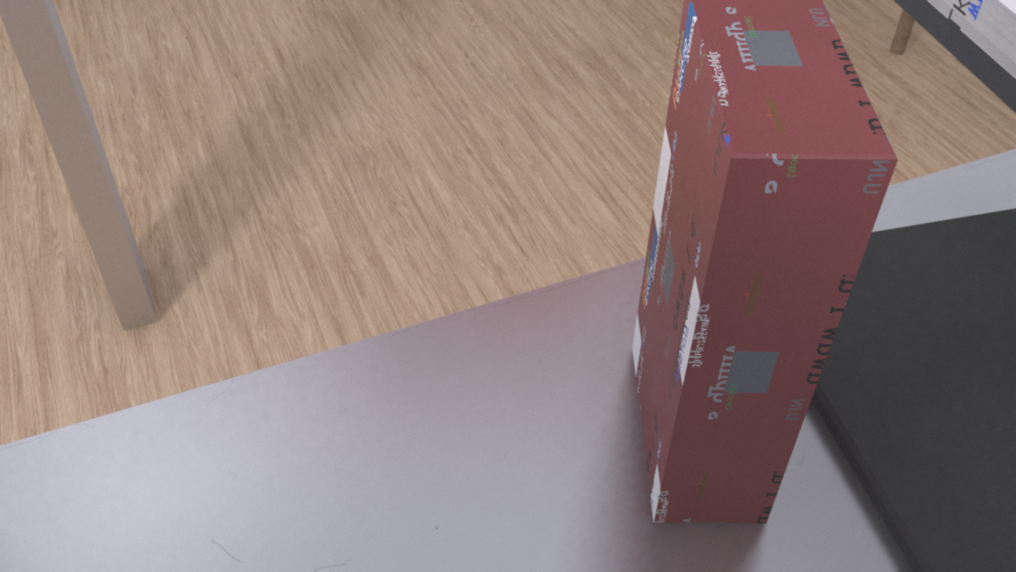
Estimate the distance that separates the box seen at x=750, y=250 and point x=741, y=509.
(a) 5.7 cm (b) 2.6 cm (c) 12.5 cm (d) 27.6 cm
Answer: c
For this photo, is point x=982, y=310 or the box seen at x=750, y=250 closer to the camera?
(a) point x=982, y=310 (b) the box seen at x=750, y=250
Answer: b
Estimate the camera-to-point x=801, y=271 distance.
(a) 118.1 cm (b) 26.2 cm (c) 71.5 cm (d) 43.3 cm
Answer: b
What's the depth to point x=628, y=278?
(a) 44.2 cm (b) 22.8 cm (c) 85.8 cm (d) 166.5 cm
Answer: a
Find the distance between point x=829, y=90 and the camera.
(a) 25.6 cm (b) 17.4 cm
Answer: a
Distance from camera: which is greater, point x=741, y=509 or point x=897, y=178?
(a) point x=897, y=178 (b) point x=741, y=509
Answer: a
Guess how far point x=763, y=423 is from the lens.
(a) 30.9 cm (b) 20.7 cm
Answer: a
